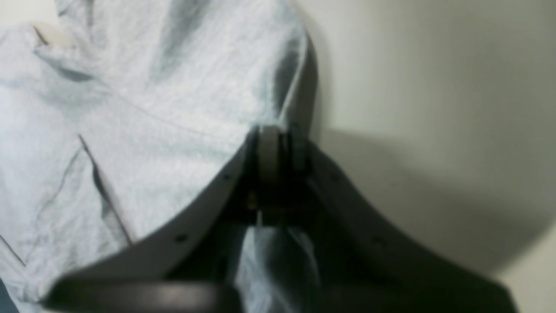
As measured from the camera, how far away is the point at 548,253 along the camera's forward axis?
8.8 centimetres

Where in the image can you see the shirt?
(152, 108)

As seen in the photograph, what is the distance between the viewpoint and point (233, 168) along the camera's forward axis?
0.09m

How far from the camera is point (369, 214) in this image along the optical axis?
6.6 cm

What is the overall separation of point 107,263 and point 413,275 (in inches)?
2.55

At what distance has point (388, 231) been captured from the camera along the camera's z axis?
61mm

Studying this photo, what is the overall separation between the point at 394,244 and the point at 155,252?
0.182 ft

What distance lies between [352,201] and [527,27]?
0.10 metres

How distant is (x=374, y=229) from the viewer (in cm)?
6.1

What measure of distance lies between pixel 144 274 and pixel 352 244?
0.05 m

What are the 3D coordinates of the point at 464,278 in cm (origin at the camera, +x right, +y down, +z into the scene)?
(3.8, 2.5, 4.8)

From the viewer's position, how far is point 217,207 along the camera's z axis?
0.07 m

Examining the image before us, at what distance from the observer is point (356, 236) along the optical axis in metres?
0.06

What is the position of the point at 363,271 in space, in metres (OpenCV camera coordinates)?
(0.020, 0.027, 0.055)

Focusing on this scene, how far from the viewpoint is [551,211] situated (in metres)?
0.09
